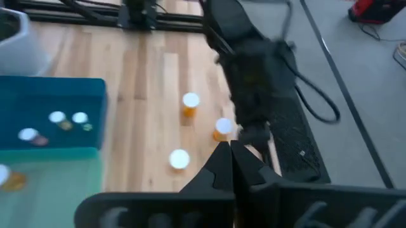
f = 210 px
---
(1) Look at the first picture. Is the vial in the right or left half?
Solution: left
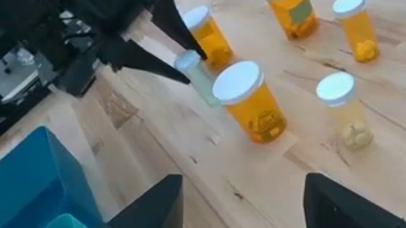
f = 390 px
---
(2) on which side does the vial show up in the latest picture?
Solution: right
